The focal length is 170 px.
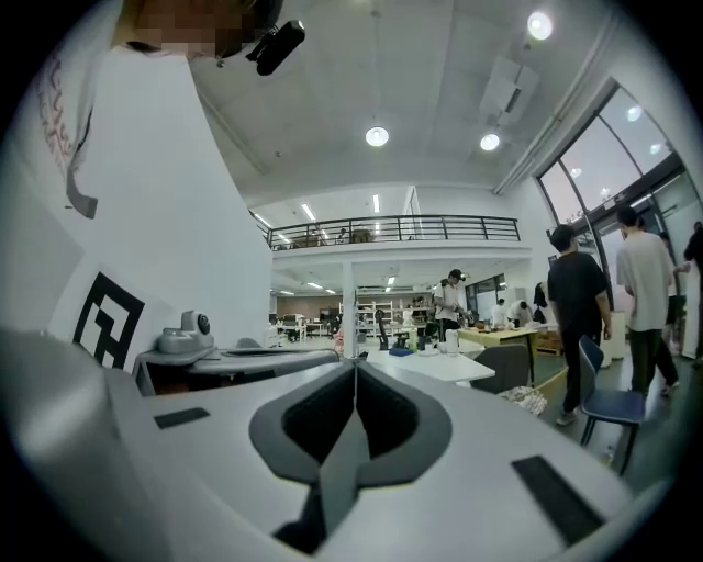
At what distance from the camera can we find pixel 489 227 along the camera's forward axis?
3867 mm

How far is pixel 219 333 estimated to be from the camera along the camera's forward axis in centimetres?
134.4

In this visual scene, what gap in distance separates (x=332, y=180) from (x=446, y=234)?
372.1cm

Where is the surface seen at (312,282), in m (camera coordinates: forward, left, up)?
(6.499, 1.708, -0.049)

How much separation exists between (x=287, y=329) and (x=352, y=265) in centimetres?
470.4

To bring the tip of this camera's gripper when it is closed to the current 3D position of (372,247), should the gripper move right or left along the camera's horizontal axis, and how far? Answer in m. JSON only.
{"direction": "right", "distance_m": 0.436}

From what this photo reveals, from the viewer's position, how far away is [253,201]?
515.1cm

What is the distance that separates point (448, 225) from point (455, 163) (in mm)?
2160

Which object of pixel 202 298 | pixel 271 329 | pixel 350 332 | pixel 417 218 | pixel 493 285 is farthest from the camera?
pixel 493 285

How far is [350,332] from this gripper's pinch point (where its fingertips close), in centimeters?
379.6

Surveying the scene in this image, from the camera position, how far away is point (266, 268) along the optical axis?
236.1cm

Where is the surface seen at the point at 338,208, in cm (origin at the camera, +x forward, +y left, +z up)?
(656.2, 68.4, 307.1)

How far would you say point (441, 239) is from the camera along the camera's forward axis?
12.352ft

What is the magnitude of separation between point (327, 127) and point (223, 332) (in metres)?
5.20

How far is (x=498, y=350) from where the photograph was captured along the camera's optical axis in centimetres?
83.2

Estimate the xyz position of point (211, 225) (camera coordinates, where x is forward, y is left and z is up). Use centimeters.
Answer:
(128.7, 141.8, 55.2)

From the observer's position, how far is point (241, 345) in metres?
1.55

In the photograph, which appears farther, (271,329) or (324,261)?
(324,261)

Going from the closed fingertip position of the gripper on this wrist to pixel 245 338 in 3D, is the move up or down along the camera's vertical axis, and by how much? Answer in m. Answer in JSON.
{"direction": "down", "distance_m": 0.622}

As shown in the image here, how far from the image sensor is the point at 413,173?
14.058ft

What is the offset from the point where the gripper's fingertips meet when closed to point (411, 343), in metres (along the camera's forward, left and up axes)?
(1.179, -0.470, -0.457)

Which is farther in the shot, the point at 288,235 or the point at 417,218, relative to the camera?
the point at 288,235

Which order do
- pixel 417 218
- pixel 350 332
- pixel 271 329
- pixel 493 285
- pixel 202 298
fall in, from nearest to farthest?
pixel 202 298 < pixel 271 329 < pixel 350 332 < pixel 417 218 < pixel 493 285

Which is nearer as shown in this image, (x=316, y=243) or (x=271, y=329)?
(x=271, y=329)

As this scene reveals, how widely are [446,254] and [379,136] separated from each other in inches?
125.59

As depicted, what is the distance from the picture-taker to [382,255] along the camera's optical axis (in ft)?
13.08

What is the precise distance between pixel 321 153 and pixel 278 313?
22.842 ft
